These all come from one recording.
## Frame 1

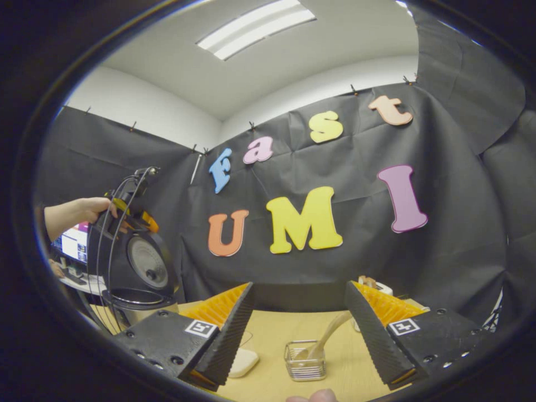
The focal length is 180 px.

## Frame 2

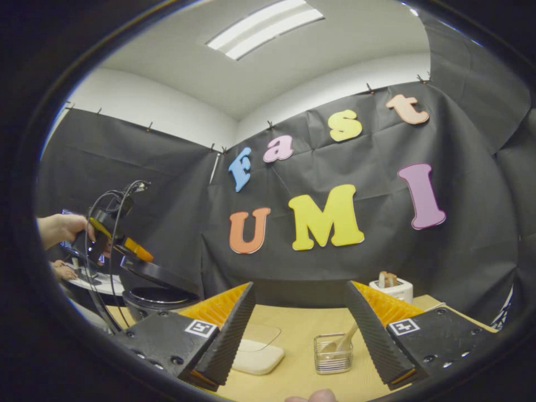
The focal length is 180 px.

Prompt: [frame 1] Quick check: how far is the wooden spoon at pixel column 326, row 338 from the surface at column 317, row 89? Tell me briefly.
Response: Somewhere around 2591 mm.

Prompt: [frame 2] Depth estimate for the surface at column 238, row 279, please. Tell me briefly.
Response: 1016 mm or so.

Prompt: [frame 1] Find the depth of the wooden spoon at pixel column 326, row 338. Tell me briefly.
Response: Its depth is about 254 mm.

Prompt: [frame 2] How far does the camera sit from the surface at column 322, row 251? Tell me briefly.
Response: Estimated at 774 mm.

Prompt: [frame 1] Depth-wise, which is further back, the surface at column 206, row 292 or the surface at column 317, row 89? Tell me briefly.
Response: I'd go with the surface at column 317, row 89.

